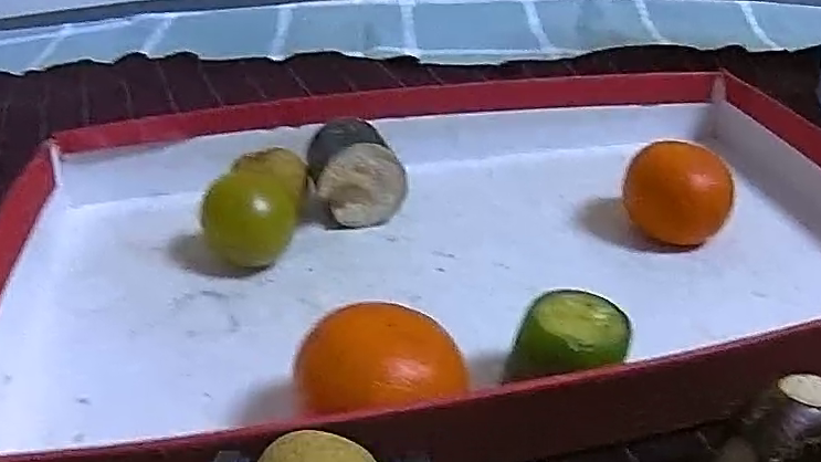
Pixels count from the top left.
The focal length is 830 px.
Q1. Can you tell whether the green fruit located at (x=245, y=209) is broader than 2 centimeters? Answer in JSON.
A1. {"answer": true}

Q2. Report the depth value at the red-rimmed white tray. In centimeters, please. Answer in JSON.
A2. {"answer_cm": 24.9}

